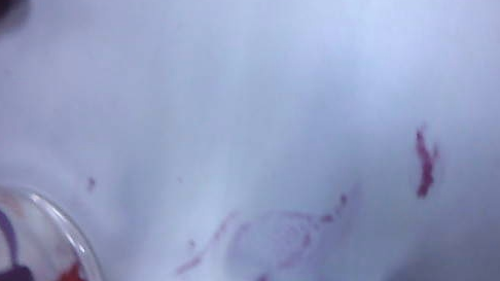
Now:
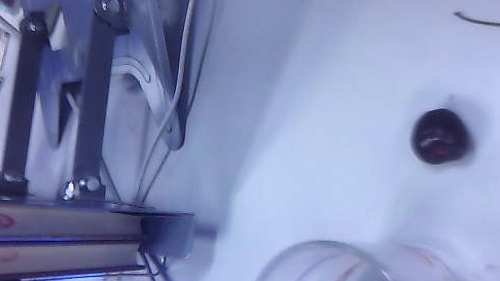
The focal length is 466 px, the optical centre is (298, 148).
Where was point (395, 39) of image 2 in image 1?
out of view
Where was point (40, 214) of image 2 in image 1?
out of view
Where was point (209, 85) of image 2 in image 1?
out of view
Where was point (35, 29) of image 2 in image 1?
out of view
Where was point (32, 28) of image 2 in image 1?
out of view
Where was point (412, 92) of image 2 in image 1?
out of view
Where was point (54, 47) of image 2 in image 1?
out of view
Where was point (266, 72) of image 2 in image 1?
out of view
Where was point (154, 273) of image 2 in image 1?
out of view
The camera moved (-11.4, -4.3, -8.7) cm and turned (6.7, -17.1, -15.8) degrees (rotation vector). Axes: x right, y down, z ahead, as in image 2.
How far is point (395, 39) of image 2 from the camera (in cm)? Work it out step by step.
Match in image 1: out of view, so can't triangulate
Estimated depth ~ 27.7 cm
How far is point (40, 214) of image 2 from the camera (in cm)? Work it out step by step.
Match in image 1: out of view, so can't triangulate
Estimated depth ~ 27.1 cm
